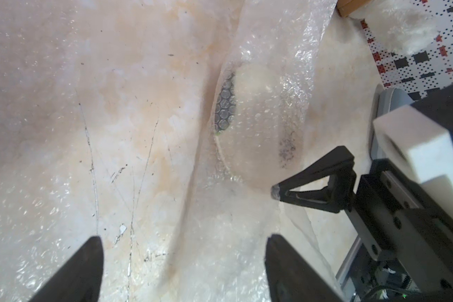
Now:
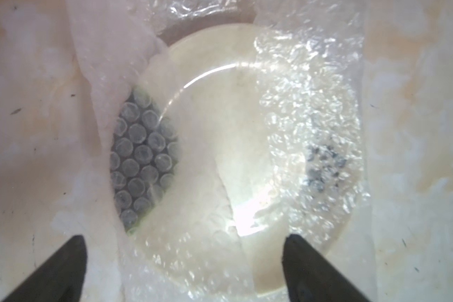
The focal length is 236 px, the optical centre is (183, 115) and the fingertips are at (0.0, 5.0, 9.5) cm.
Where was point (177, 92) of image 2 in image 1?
[246, 85]
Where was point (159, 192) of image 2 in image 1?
[226, 125]
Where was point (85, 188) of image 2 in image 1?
[189, 109]
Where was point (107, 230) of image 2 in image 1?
[193, 136]
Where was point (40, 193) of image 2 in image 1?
[168, 100]
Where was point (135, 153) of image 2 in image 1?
[221, 102]
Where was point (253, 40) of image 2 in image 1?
[279, 77]
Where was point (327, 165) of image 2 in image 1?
[288, 146]
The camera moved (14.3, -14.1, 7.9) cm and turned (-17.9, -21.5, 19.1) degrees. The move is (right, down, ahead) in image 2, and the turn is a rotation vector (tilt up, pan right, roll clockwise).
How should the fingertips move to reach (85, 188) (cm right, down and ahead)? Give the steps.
In image 1: (189, 109)
Lens distortion: small
Without the rotation = (189, 109) rotated by (17.9, 21.5, -19.1) degrees = (269, 10)
Shift in x = 269 − 85 = 184 px
Pixels from centre = 269 − 183 = 86 px
Depth = (focal length × move right − pixels from centre × move ahead) ÷ shift = (236 × 14.3 − 86 × 7.9) ÷ 184 = (3374.8 − 679.4) ÷ 184 = 2695.4 ÷ 184 = 14.6 cm
Right of the camera ≈ -6.1 cm
Down from the camera ≈ 4.2 cm
Offset = (right, down, depth) − fingertips = (-6.1, 4.2, 14.6) − (0.0, 5.0, 9.5) = (-6.1, -0.8, 5.1) cm
Between the fingers? no
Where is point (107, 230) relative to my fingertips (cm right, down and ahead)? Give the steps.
In image 1: (193, 136)
Lens distortion: small
Without the rotation = (193, 136) rotated by (17.9, 21.5, -19.1) degrees = (282, 39)
Shift in y = 39 − 230 = -191 px
Pixels from centre = 39 − 115 = -76 px
Depth = (focal length × move down − pixels from centre × move ahead) ÷ shift = (236 × (-14.1) − (-76) × 7.9) ÷ (-191) = (-3327.6 − (-600.4)) ÷ (-191) = -2727.2 ÷ (-191) = 14.3 cm
Right of the camera ≈ -4.6 cm
Down from the camera ≈ 6.5 cm
Offset = (right, down, depth) − fingertips = (-4.6, 6.5, 14.3) − (0.0, 5.0, 9.5) = (-4.6, 1.5, 4.8) cm
Between the fingers? no
